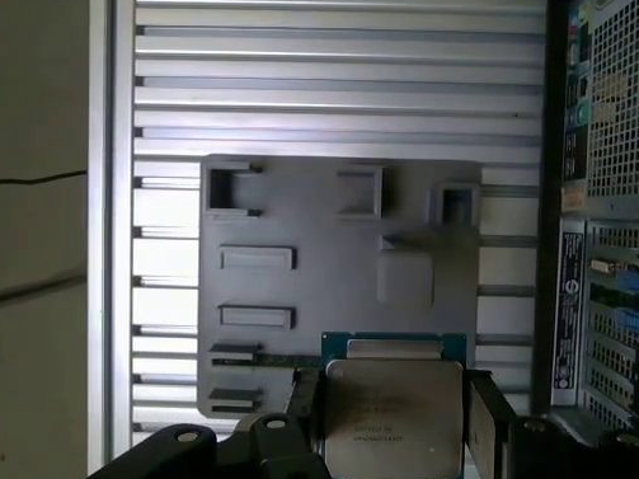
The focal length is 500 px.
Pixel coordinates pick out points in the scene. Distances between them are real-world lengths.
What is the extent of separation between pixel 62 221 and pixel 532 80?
3.869ft

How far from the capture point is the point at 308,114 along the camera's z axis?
0.393 metres

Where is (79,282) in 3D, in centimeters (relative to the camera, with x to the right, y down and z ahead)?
(-35.9, 6.5, 77.6)

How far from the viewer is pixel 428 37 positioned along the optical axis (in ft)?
1.250

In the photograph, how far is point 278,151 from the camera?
396 mm

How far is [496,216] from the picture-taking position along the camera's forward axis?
38.5 cm

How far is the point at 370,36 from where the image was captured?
0.385 meters

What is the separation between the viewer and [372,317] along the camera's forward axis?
0.391 meters

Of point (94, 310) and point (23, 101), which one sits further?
point (23, 101)

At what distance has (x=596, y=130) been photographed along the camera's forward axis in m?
0.310

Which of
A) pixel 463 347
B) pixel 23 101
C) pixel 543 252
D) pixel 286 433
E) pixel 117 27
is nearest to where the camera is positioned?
pixel 286 433

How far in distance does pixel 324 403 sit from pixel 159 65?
334 mm

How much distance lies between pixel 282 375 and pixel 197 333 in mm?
76

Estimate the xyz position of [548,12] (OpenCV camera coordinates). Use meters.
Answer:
(0.171, -0.171, 0.361)

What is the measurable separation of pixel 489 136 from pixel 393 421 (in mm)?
287

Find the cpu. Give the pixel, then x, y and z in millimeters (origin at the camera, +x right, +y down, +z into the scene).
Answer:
(390,418), at (22, 56, 155)

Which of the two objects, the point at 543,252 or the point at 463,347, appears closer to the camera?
the point at 463,347

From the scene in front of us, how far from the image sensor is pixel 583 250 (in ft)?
1.186
